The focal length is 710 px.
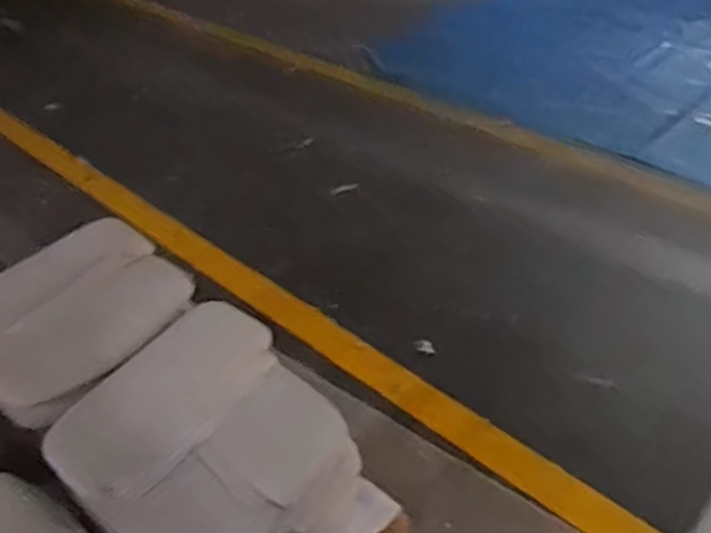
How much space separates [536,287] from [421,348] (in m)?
0.374

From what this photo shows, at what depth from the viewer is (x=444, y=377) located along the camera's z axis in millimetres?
2086

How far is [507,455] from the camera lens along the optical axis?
74.05 inches

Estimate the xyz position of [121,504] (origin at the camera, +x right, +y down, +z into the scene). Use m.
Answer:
(-0.409, 0.417, 1.225)

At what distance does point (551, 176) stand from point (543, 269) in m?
0.510

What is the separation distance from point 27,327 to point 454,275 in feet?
4.641

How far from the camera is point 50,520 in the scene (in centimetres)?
120.2

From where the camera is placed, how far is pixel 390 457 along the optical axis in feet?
6.106

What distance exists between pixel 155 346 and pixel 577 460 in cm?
119.7

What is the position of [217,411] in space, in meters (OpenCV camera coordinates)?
(-0.260, 0.274, 1.328)

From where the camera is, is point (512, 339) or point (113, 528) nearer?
point (113, 528)

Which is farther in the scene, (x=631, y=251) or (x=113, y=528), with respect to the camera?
(x=631, y=251)

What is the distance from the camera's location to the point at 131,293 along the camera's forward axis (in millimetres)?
1503

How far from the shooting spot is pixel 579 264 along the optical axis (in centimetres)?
203.2

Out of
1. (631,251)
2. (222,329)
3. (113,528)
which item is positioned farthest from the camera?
(631,251)

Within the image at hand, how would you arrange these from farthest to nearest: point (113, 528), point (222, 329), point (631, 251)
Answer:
point (631, 251) > point (222, 329) > point (113, 528)

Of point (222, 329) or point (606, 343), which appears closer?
point (222, 329)

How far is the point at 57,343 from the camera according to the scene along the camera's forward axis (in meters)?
1.435

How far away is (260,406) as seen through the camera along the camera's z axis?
4.389ft

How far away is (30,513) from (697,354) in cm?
163.5

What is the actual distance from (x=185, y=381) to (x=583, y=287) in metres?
1.173

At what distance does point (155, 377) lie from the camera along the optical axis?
136.7 cm

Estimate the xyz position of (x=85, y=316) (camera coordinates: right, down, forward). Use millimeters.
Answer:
(-565, 105, 1466)
